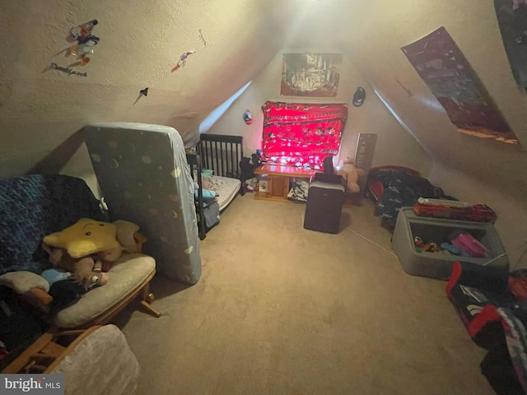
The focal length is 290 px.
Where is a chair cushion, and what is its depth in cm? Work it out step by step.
Position in the image: (108, 291)
Opposite edges: (59, 327), (152, 257)
Size in pixels = sqrt((152 - 59)**2 + (327 - 257)**2) = 116 px
Real size ~ 53.8 cm
Distance from the camera = focal length * real size / size in pixels = 290 * 53.8 / 116 = 134.5 cm
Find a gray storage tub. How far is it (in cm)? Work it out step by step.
Position in the image: (438, 237)
Opposite edges: (392, 239), (504, 249)
Size in pixels = sqrt((504 - 392)**2 + (249 - 239)**2) = 112 px
Real size ~ 76.7 cm
Distance from the camera = focal length * real size / size in pixels = 290 * 76.7 / 112 = 198.6 cm
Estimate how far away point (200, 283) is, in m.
1.805
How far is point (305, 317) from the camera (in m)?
1.604
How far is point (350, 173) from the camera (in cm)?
276.5
